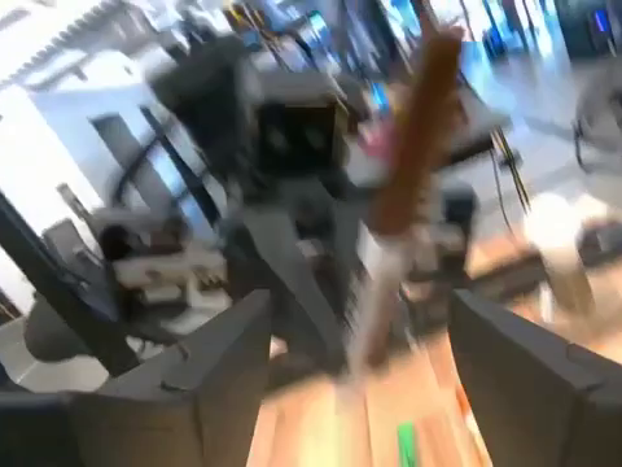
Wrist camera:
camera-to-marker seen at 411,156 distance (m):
0.083
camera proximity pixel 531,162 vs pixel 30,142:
pixel 531,162
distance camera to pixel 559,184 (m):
2.449
